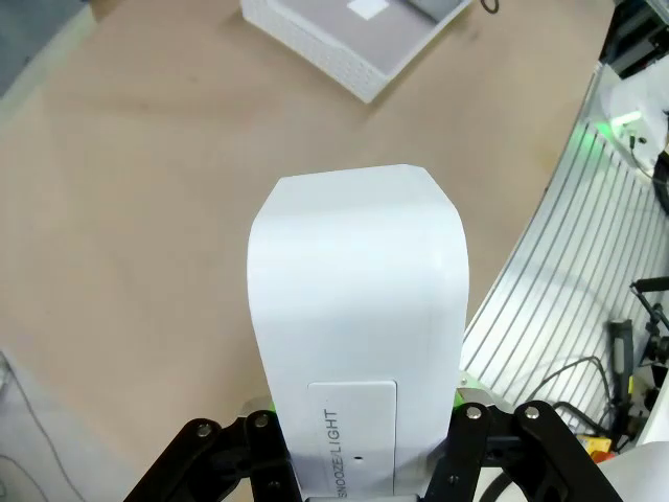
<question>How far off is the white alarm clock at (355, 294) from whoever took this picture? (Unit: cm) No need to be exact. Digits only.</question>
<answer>7</answer>
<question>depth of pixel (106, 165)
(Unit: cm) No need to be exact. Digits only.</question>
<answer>35</answer>
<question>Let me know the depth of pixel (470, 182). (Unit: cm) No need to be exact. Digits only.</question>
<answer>42</answer>
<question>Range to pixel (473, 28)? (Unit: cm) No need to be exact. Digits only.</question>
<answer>45</answer>
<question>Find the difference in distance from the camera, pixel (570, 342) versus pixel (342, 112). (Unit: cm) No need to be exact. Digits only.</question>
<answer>18</answer>
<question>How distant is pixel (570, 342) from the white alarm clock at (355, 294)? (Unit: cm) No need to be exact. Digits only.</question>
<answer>67</answer>
